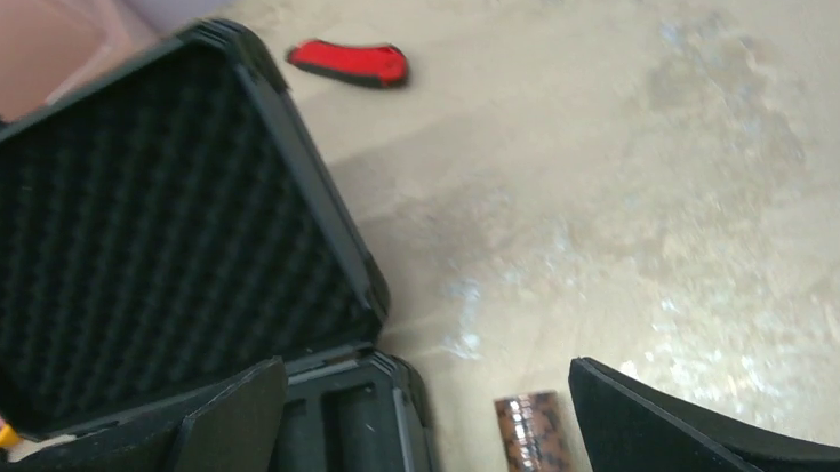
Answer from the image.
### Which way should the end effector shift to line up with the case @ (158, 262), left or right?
left

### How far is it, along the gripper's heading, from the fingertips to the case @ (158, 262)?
6.4 inches

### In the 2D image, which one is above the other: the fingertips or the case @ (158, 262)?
the case @ (158, 262)

